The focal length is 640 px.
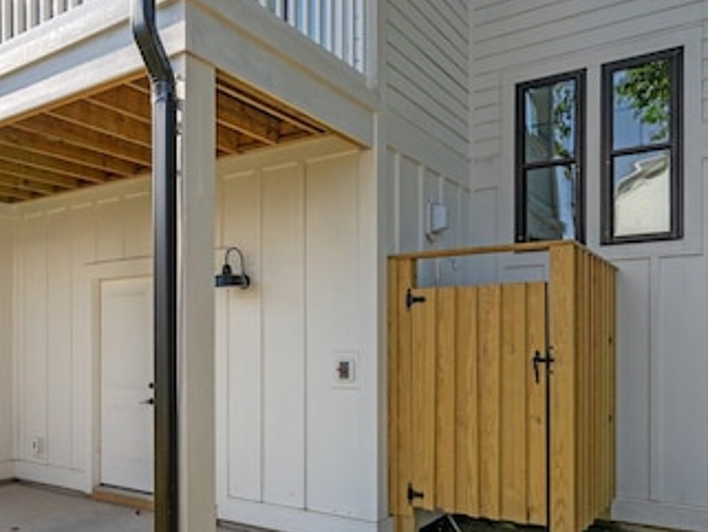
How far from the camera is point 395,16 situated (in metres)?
5.15

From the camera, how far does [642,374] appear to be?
5244 mm

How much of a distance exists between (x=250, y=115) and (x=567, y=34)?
310 centimetres

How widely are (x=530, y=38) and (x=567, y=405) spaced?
3600mm

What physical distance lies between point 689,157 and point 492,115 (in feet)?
5.54

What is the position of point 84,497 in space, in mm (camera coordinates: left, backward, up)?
(2616, -5736, -2250)

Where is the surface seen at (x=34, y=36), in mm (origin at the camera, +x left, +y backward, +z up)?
(1927, -3828, 1356)

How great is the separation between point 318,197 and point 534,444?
234 cm

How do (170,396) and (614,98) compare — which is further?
(614,98)

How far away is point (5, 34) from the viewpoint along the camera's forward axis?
410cm

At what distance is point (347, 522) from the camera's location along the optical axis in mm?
4494

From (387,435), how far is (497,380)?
2.98 feet

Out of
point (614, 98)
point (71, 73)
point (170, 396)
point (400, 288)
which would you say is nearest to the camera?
point (170, 396)

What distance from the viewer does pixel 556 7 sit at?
603 centimetres

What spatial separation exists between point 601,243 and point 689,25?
1755mm

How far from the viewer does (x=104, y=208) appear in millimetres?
6100

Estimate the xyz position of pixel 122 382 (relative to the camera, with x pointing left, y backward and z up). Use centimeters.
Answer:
(224, -586, -114)

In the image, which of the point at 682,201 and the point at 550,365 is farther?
the point at 682,201

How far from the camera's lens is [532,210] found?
5971mm

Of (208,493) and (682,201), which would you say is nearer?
(208,493)

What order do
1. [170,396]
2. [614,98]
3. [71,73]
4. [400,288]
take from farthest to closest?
[614,98] > [400,288] > [71,73] > [170,396]

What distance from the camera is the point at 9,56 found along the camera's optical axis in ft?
12.7

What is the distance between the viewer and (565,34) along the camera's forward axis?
19.6ft
